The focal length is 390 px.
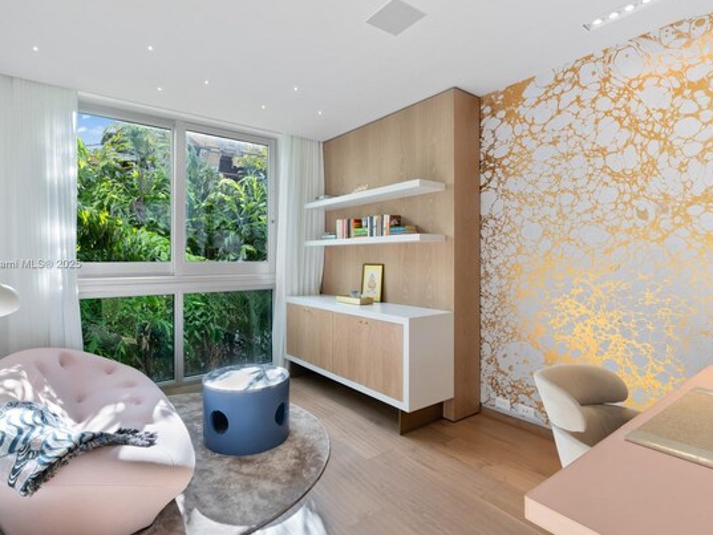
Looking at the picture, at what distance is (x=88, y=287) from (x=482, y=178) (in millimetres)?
3347

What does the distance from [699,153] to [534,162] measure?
2.94 feet

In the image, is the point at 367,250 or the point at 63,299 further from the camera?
the point at 367,250

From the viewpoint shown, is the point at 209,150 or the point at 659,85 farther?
the point at 209,150

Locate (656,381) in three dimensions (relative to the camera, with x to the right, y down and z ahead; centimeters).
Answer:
(174, 66, 239)

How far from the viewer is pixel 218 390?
2.33 m

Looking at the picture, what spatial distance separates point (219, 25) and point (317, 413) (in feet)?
9.20

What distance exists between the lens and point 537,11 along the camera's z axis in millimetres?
2153

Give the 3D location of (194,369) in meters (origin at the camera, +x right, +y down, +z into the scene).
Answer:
(-1.60, 1.00, 3.78)

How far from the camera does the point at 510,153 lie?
10.0 ft

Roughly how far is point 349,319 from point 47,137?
270cm

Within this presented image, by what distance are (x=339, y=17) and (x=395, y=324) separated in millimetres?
1969

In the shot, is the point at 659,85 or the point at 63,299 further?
the point at 63,299

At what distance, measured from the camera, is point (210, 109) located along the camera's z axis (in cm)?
339

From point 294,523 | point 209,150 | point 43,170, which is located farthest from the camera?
point 209,150

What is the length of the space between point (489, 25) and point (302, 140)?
94.5 inches

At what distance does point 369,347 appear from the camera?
3085mm

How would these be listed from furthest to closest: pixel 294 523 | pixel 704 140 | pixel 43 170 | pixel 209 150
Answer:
pixel 209 150 → pixel 43 170 → pixel 704 140 → pixel 294 523

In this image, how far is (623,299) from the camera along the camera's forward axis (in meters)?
2.52

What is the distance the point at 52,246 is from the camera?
283cm

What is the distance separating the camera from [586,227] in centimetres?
266

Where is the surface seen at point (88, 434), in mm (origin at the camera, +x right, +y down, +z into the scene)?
(-1050, 653, 1483)

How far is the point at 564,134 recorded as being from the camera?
275 centimetres
